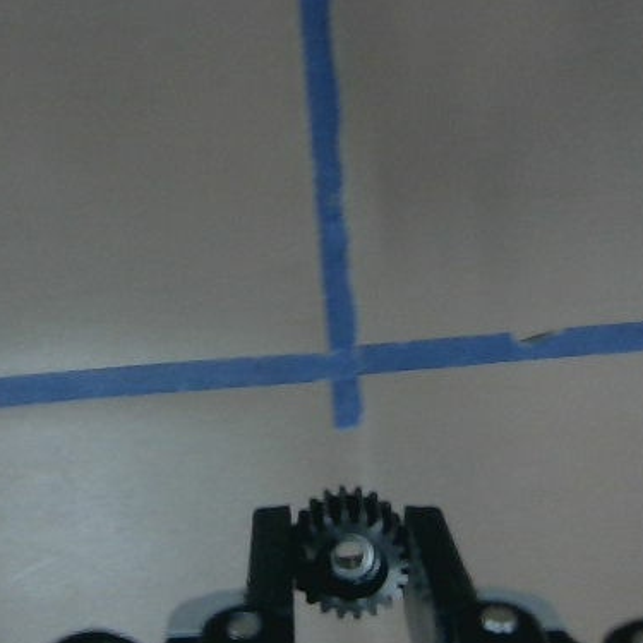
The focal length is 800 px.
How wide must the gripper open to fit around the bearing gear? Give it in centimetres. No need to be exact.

2

